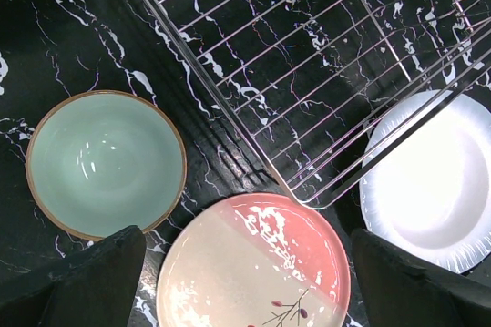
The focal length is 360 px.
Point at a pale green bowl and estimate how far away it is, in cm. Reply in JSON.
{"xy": [105, 159], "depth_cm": 31.0}
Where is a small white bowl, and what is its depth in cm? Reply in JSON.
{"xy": [437, 198], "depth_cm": 41.9}
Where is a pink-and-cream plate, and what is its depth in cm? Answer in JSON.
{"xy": [253, 287], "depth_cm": 37.5}
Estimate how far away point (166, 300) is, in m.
0.348
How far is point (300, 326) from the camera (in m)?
0.389
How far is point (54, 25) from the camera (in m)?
0.323
